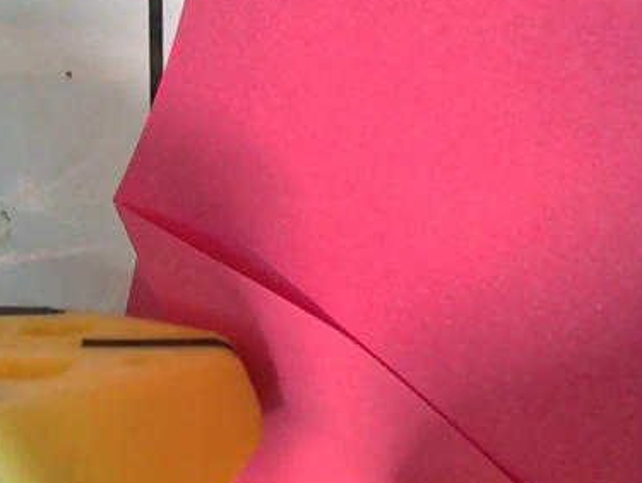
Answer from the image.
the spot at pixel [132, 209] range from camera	4.9 inches
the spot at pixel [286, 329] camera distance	3.9 inches
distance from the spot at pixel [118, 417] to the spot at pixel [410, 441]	1.5 inches
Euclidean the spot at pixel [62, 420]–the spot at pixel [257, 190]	1.6 inches
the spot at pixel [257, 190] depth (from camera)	4.0 inches
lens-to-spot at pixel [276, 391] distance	4.1 inches
